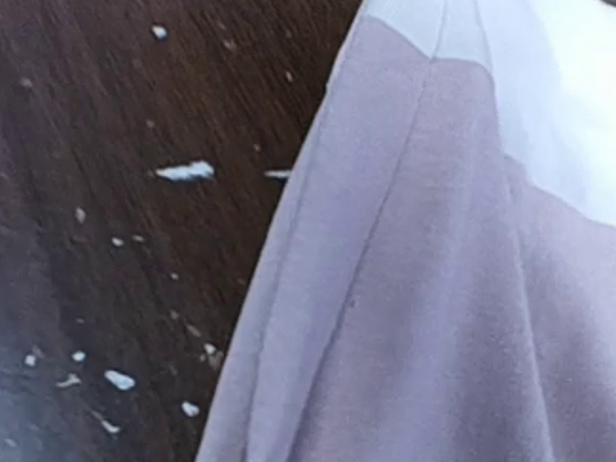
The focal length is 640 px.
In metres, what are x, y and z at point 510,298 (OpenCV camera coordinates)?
(0.048, 0.015, 0.146)

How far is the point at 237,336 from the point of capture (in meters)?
0.130

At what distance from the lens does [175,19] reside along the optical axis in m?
0.146

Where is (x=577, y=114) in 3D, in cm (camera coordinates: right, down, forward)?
(7.4, -3.2, 16.5)

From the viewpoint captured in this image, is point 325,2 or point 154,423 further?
point 325,2

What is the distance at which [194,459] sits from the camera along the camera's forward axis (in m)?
0.122

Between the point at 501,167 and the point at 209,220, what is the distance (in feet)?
0.240

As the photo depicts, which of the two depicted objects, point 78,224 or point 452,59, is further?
point 452,59

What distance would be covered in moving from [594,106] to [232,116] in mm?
101

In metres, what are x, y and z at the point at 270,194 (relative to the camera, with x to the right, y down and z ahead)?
(-0.008, -0.008, 0.140)

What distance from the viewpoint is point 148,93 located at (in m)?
0.140

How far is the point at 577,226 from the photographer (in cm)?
15.6

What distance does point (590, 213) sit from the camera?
159 mm

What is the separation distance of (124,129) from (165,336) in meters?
0.046

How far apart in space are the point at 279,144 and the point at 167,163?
0.025 meters

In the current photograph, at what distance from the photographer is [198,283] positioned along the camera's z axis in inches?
5.17

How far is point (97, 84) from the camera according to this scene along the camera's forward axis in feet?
0.451

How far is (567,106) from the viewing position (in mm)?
165

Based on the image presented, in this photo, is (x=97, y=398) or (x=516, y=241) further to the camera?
(x=516, y=241)
